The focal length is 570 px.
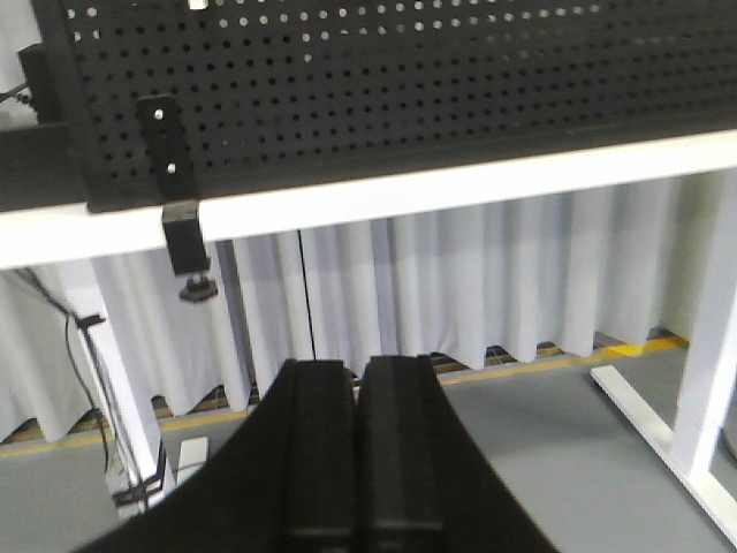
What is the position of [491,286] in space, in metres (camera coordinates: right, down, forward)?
(0.357, 0.089, 1.480)

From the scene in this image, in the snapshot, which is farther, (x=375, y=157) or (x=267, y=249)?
(x=267, y=249)

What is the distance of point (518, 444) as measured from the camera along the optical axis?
52.84 inches

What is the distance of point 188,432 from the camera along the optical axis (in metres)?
1.430

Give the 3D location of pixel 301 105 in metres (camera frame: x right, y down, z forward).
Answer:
(-0.046, -0.128, 0.496)

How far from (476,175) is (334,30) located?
186 mm

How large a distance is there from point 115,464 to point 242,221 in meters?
0.637

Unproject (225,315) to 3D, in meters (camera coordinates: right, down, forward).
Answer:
(-0.302, 0.148, 1.335)

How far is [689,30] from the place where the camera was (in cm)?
53.5

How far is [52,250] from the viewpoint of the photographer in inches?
19.36

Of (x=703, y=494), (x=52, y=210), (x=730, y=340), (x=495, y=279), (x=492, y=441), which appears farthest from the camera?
(x=495, y=279)

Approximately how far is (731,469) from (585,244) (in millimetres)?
578

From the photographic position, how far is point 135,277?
1.278 metres

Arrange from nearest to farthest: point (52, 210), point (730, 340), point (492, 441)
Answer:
point (52, 210) → point (730, 340) → point (492, 441)

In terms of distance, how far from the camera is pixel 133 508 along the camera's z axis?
3.081 feet

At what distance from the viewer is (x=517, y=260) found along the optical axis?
1.434m

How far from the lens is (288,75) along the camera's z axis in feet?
1.587

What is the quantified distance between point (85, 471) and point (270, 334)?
53.3cm

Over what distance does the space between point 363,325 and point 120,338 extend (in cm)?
68.4

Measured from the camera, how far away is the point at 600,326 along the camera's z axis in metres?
1.631

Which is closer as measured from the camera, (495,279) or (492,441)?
(492,441)

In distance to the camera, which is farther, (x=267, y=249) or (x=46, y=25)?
(x=267, y=249)

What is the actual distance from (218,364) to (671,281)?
124.2cm
